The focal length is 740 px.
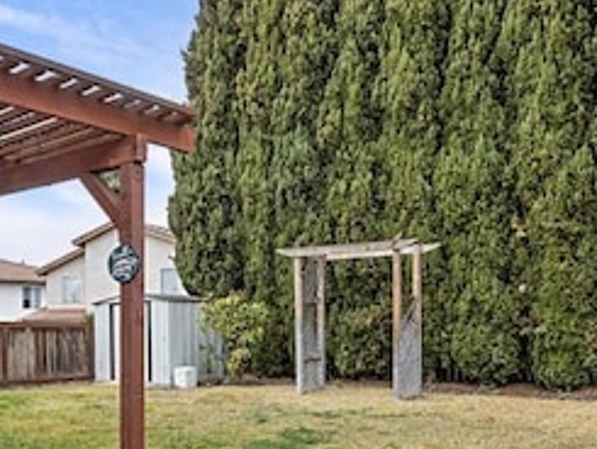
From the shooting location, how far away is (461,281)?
38.0 ft

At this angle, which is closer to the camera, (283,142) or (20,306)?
(283,142)

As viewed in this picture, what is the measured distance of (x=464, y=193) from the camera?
38.3 ft

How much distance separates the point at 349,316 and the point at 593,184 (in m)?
3.88

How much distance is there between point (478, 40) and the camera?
12028 millimetres

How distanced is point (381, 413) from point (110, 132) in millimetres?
6054

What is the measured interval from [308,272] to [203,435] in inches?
208

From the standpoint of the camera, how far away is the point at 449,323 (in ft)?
37.9

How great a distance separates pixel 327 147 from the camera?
43.5 feet

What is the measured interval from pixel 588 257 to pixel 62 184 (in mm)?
8526

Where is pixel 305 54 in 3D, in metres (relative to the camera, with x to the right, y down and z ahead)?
(0.04, -2.85, 13.63)

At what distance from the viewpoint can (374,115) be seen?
42.5 ft

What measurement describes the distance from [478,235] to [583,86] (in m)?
2.34

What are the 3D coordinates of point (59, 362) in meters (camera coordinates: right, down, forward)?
(-4.28, 2.45, 12.69)

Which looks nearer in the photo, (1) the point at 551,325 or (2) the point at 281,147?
(1) the point at 551,325

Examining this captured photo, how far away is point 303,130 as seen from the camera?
13485 millimetres

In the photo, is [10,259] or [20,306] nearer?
[20,306]

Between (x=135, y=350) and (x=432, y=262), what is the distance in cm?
887

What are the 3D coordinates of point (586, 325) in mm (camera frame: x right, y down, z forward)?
(3774, 1415, 10536)

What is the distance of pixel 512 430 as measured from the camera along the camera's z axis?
24.1 ft

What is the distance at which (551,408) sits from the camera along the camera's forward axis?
29.5 ft

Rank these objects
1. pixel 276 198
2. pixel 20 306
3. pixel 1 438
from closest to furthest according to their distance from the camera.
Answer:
pixel 1 438, pixel 276 198, pixel 20 306

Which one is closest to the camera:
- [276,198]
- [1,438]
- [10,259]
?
[1,438]
